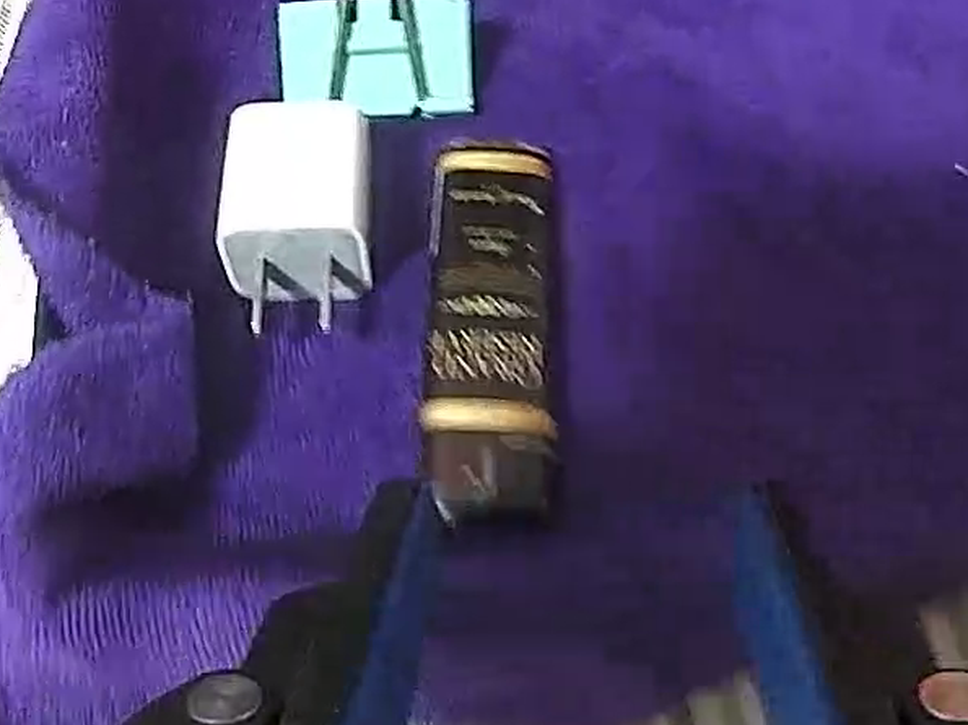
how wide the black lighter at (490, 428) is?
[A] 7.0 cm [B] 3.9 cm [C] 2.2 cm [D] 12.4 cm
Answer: [C]
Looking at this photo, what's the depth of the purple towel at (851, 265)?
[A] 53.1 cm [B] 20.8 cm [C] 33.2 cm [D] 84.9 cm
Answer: [B]
